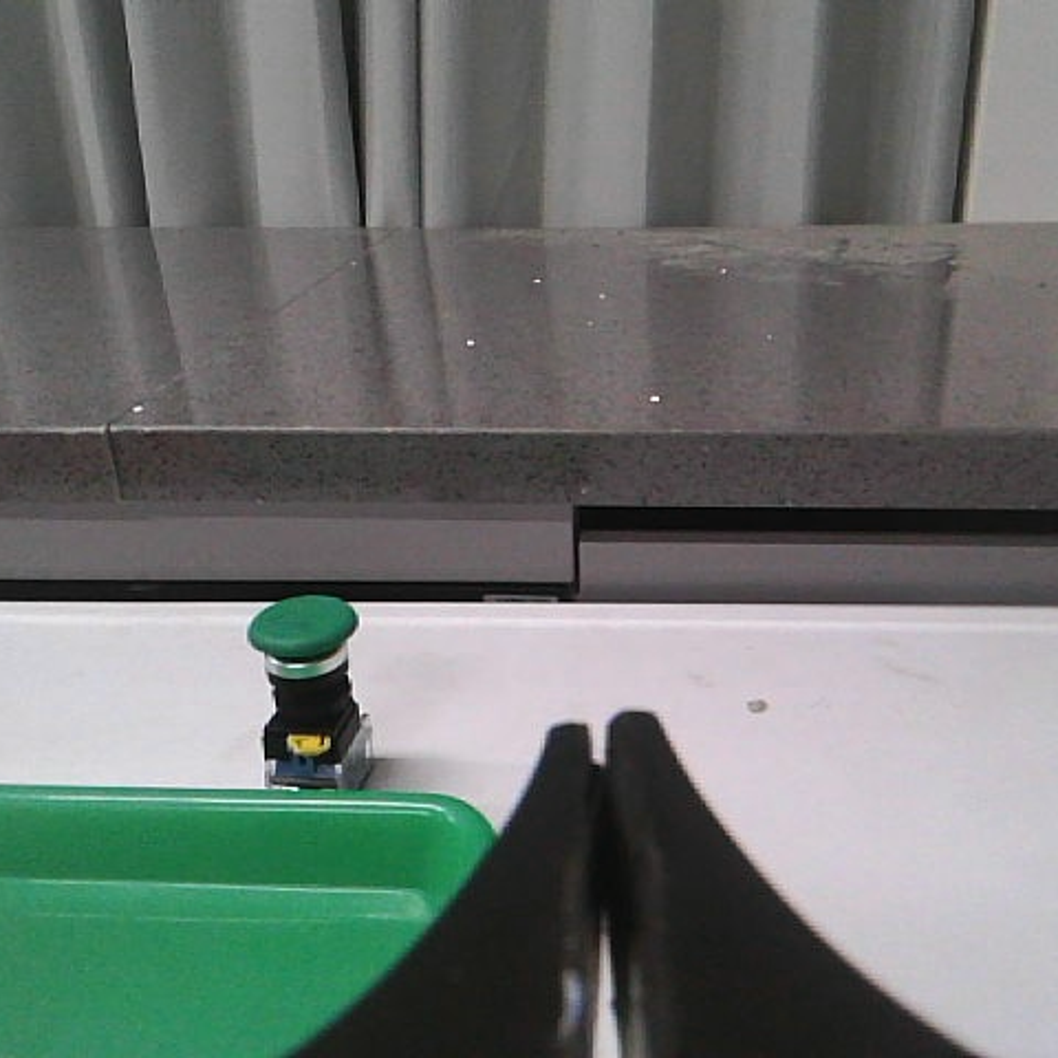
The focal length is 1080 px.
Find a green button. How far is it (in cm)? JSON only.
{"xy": [307, 627], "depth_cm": 39.0}
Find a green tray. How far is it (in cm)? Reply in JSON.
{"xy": [78, 924], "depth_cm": 36.0}
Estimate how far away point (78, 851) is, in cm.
37.7
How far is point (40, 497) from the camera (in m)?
0.539
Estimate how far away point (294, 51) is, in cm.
95.6
